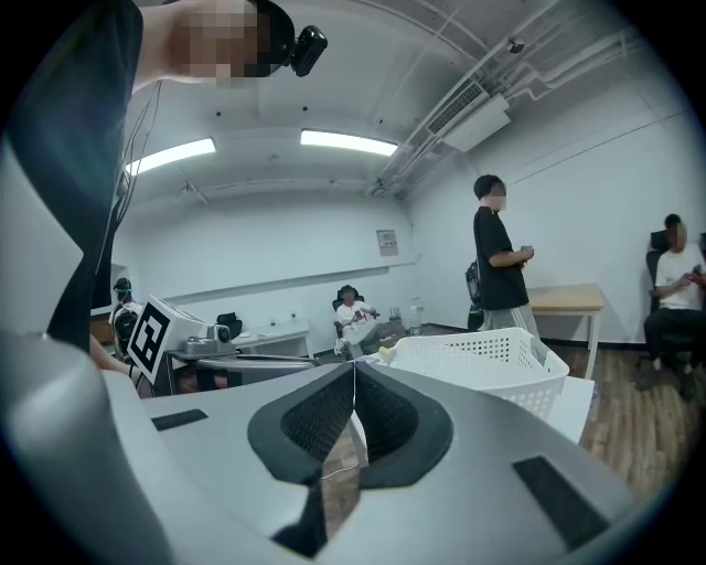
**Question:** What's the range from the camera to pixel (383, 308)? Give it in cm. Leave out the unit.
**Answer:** 320.4

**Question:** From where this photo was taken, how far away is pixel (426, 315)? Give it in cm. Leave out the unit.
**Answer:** 346.0

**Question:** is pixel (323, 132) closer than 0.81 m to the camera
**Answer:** Nope.

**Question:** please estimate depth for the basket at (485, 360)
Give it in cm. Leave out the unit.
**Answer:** 37.5

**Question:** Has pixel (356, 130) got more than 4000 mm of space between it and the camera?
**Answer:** Nope.

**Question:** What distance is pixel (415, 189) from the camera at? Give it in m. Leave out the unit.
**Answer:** 3.186

